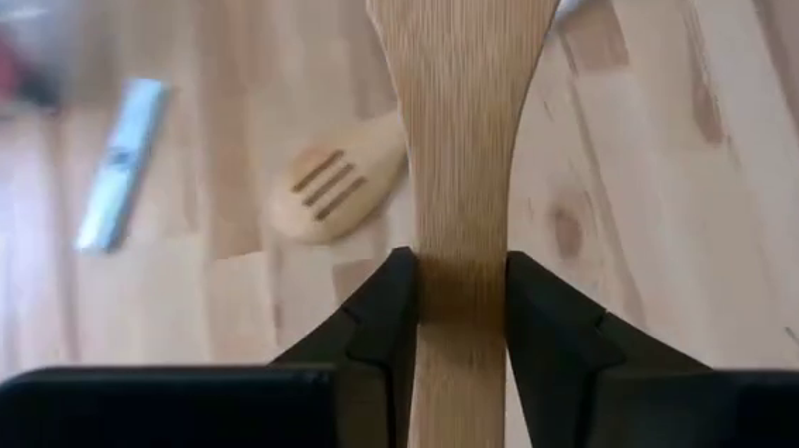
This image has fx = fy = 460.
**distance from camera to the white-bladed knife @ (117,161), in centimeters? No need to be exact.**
It's 32cm away.

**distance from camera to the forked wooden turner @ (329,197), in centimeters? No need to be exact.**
It's 30cm away.

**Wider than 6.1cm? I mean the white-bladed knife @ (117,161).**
No

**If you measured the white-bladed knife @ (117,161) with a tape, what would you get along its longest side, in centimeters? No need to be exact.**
Looks like 13cm.

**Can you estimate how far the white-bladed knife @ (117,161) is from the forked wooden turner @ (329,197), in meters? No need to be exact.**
approx 0.16m

